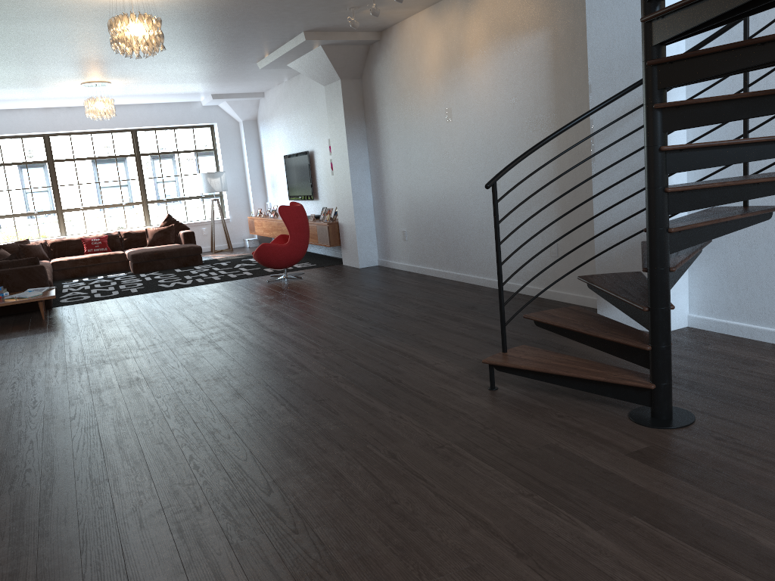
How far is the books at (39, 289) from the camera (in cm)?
803.1
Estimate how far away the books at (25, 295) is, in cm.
766.0
